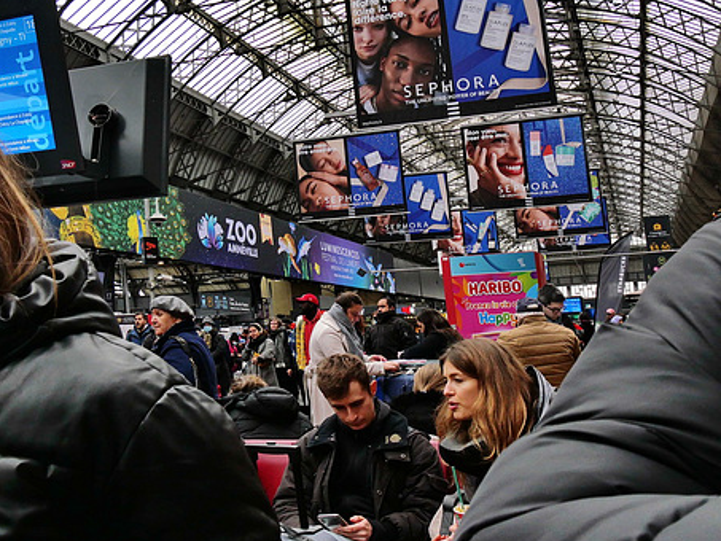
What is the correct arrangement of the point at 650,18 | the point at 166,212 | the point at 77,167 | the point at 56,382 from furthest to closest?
the point at 650,18, the point at 166,212, the point at 77,167, the point at 56,382

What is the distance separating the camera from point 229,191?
101ft

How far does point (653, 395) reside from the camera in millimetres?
614

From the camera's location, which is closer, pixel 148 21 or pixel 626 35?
pixel 148 21

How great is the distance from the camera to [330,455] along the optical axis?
364cm

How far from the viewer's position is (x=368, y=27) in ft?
29.1

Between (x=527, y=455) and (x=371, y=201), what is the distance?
14.1m

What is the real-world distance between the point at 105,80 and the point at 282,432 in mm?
2299

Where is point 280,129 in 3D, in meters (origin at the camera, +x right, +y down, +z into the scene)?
(-3.38, -6.03, 31.31)

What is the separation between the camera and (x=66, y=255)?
1.33 m

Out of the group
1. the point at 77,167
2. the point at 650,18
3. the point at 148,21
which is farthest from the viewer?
the point at 650,18

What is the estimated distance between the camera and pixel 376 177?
1461cm

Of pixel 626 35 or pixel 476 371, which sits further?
pixel 626 35

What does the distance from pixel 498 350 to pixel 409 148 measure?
36.6 m

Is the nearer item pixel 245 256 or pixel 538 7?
pixel 538 7

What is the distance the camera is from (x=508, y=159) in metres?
13.7

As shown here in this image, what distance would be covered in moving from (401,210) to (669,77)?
790 inches

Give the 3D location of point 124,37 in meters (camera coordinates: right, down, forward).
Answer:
(-6.63, -6.59, 20.94)

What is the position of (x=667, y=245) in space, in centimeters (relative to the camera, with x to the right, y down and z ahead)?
(1255, -100, 2885)

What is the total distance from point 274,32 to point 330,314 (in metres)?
20.0

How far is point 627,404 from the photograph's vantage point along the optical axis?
62cm

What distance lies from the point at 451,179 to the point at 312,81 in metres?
18.7

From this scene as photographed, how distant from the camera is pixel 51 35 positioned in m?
2.74
